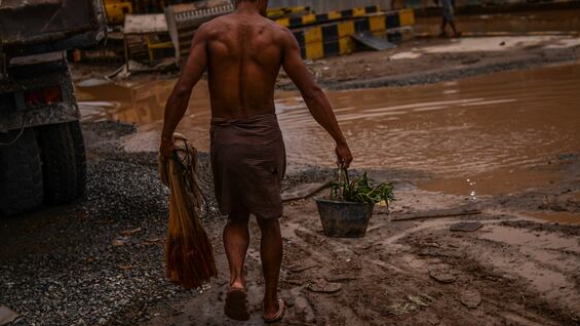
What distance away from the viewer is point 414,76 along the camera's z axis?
1156 cm

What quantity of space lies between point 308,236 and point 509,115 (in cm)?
409

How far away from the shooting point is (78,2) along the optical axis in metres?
4.96

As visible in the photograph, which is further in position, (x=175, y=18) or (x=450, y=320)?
(x=175, y=18)

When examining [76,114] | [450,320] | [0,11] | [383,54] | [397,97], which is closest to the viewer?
[450,320]

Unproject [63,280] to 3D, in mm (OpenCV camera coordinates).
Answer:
(-1451, 751, 4792)

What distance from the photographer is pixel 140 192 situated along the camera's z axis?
6.53 meters

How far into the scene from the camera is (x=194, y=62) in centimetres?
381

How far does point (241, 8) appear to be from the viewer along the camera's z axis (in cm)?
389

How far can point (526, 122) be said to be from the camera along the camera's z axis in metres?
7.99

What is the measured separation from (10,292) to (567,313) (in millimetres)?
3282

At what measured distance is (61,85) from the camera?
5.58 m

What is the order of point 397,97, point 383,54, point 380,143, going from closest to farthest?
point 380,143 < point 397,97 < point 383,54

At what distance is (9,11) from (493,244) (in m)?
3.42

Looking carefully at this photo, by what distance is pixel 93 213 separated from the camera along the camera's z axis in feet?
20.2

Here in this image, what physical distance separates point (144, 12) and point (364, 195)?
14806 mm

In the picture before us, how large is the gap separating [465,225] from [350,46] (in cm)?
1093

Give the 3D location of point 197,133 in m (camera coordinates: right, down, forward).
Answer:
(-1.17, -0.37, 9.46)

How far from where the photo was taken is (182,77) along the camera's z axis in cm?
381

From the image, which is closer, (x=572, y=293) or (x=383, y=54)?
(x=572, y=293)

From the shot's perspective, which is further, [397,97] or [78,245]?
[397,97]

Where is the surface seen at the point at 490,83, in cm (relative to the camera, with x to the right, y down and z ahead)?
(279, -111, 1031)

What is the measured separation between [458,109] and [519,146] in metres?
2.01
